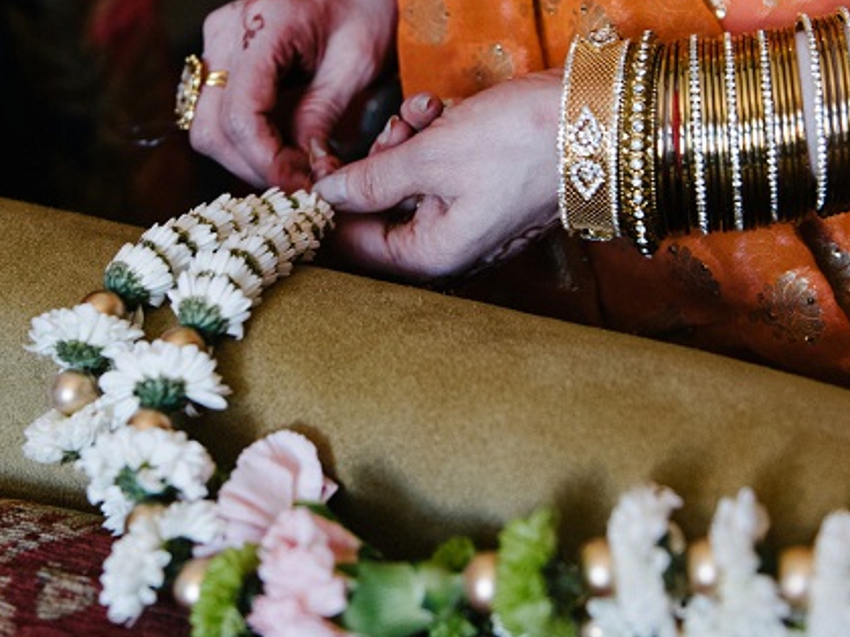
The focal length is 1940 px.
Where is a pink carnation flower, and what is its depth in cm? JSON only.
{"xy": [270, 486], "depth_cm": 51.0}
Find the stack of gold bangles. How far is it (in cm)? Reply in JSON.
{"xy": [753, 124], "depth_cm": 56.7}
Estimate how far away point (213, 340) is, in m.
0.553
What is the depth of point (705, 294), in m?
0.642
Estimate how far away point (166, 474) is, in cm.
51.7
